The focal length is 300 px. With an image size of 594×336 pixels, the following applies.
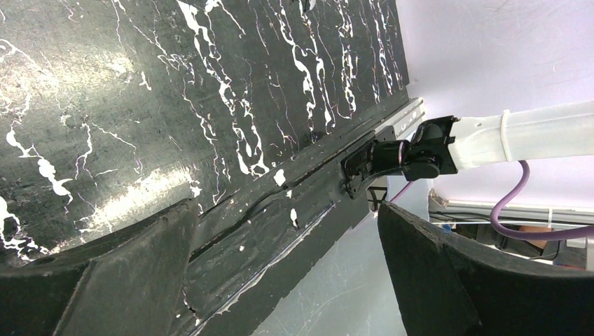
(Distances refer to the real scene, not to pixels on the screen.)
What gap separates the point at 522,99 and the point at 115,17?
71.4cm

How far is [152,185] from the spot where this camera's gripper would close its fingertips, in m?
0.166

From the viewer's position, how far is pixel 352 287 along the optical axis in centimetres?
50.9

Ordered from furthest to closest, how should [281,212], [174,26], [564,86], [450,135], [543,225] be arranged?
[543,225], [564,86], [450,135], [281,212], [174,26]

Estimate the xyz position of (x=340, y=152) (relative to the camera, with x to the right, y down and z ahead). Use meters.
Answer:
(0.078, -0.030, 0.487)

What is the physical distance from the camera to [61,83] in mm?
216

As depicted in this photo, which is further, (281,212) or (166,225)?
(281,212)

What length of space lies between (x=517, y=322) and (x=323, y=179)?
0.394 m

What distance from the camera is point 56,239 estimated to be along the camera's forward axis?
0.698ft

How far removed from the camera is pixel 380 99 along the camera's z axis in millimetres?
592

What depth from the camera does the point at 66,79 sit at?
0.218 m

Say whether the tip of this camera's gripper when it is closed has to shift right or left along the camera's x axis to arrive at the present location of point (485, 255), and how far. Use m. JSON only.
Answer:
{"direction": "right", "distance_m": 0.055}

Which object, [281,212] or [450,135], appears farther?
[450,135]

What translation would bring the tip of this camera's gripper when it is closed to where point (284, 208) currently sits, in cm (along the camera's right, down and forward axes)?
(-0.7, 3.1, 24.2)

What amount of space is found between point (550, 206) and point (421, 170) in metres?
0.423

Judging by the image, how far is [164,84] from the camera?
10.70 inches

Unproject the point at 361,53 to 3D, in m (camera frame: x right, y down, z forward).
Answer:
(0.123, -0.208, 0.534)

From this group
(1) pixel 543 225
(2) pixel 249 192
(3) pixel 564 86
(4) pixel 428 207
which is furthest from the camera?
(4) pixel 428 207

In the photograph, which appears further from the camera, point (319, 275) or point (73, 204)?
point (319, 275)

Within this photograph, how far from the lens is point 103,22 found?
0.236m

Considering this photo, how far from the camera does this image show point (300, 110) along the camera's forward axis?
1.348 ft

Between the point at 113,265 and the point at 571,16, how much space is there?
744 millimetres

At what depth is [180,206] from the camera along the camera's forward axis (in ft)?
0.435

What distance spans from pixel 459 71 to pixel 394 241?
0.667 m

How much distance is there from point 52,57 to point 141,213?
13.2cm

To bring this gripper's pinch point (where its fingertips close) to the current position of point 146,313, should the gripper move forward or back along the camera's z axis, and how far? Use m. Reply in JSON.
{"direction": "back", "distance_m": 0.051}

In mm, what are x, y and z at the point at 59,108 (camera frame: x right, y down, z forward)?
(-167, -45, 215)
